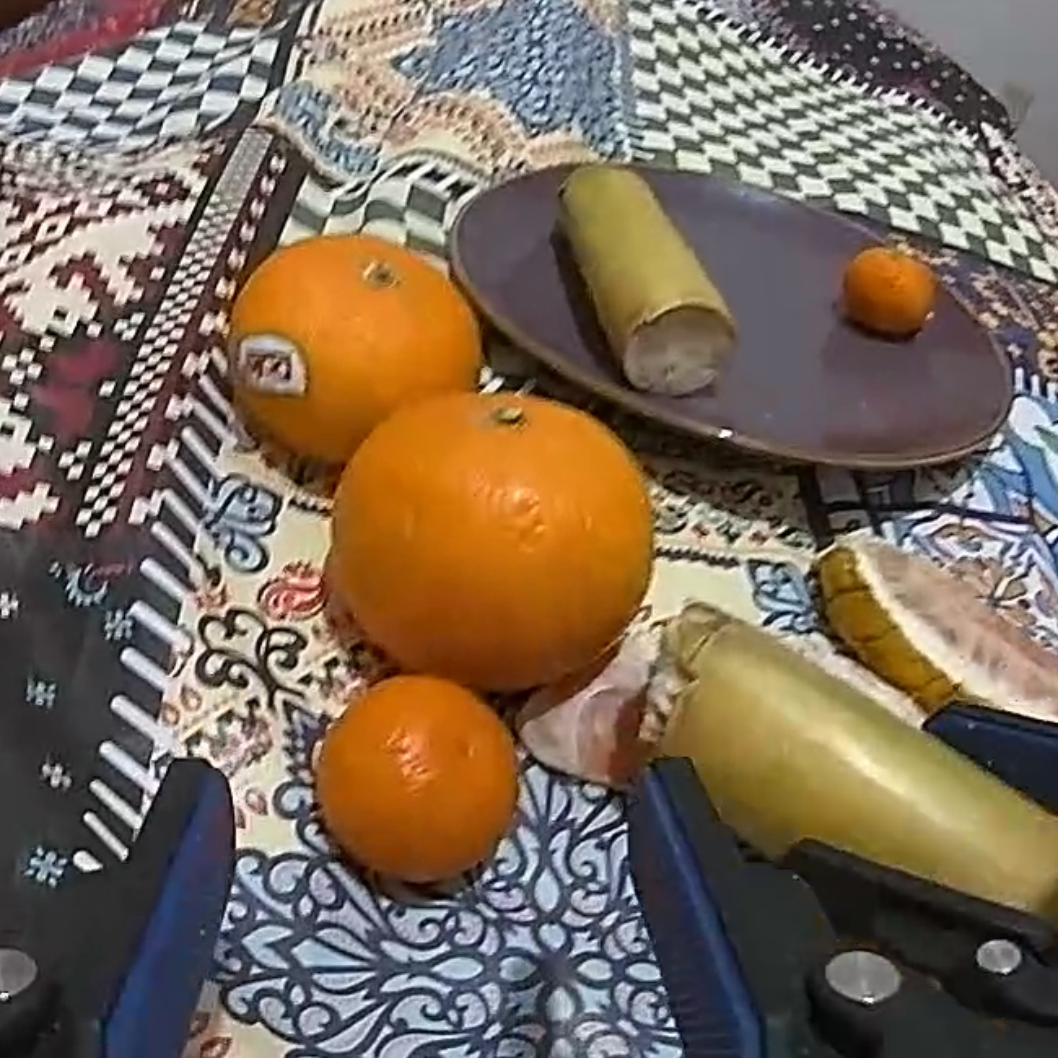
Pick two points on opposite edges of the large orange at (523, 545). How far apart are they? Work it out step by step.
Actual span ≈ 6.3 cm
Edge pixels: (333, 526), (652, 558)
Apparent span = √((652 − 333)² + (558 − 526)²) = 321 px
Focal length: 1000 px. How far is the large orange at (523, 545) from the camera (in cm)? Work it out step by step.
Distance = focal length × actual span / apparent span = 1000 × 6.3 / 321 = 19.6 cm
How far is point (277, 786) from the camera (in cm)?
18.2
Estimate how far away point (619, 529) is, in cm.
19.2
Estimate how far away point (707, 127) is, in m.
0.44
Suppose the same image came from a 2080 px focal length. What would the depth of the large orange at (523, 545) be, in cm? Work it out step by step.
Distance = focal length × actual span / apparent span = 2080 × 6.3 / 321 = 40.8 cm
